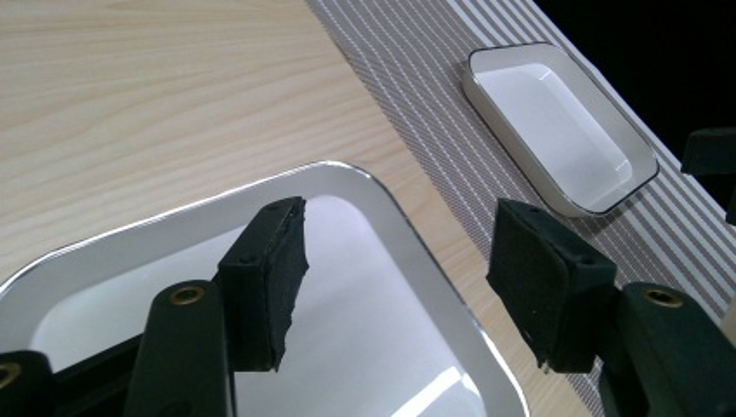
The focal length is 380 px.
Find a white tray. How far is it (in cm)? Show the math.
Pixel: (578, 150)
Opposite edges: (500, 46), (619, 202)
Apparent size = sqrt((619 - 500)^2 + (202 - 46)^2) = 196 px
Real size ≈ 15.9 cm
Distance from the camera = focal length * real size / apparent size = 380 * 15.9 / 196 = 30.8 cm
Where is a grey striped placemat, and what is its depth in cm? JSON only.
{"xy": [407, 40], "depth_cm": 29.2}
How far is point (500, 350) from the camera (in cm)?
19.2
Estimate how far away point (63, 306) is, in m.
0.13
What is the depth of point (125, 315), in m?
0.13
